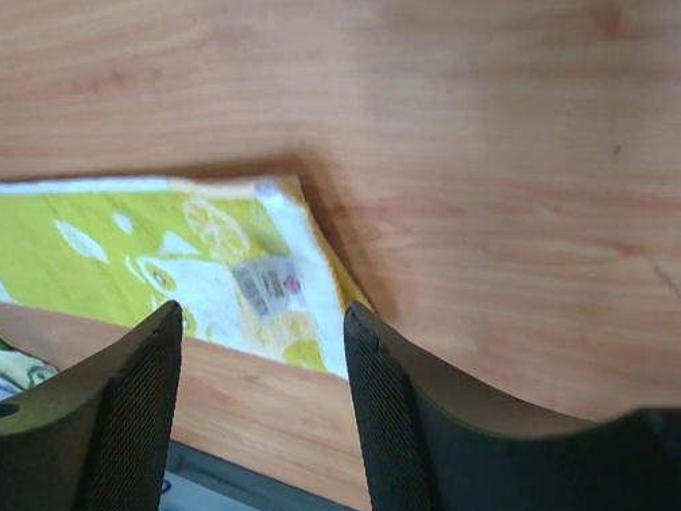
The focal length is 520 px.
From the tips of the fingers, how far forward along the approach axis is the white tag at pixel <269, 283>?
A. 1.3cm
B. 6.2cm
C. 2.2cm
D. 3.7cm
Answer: B.
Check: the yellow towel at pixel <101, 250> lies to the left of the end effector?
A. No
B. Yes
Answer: B.
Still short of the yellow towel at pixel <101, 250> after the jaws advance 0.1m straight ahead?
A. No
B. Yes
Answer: B.
